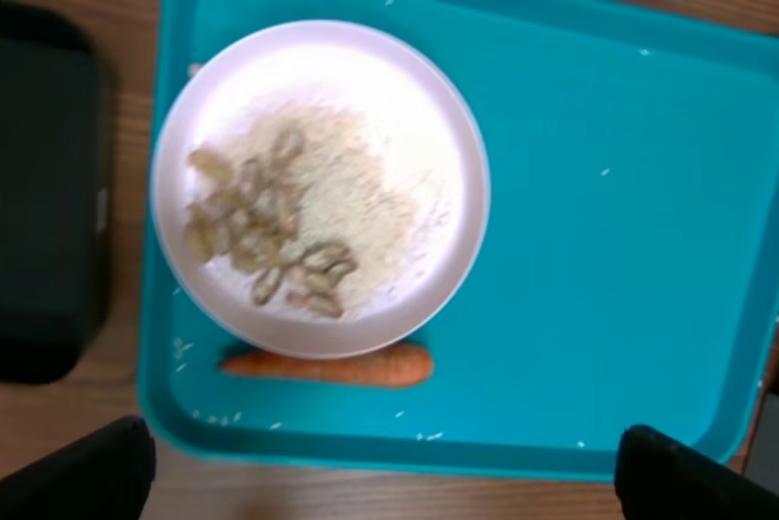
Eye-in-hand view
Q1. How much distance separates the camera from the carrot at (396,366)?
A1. I'd estimate 292 mm.

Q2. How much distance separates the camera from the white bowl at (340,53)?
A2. I'd estimate 271 mm.

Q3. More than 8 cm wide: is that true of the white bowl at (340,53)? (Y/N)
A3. Y

